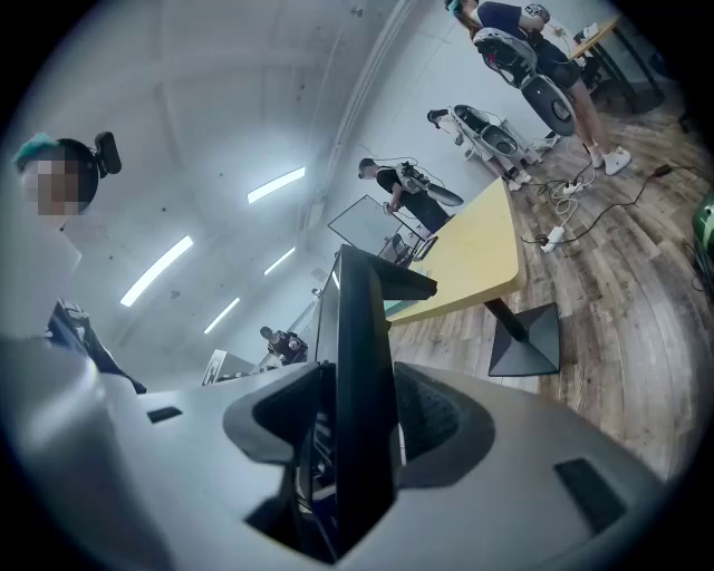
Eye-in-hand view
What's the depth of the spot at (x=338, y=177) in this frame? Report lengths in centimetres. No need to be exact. 379 centimetres.
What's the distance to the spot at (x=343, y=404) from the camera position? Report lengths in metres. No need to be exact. 0.07 metres.
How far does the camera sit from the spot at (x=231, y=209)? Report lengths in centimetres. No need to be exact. 272 centimetres.
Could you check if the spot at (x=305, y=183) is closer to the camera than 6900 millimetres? Yes.
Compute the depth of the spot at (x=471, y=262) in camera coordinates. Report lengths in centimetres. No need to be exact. 40 centimetres.
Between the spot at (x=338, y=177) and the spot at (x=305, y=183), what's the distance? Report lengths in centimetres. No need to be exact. 88 centimetres.
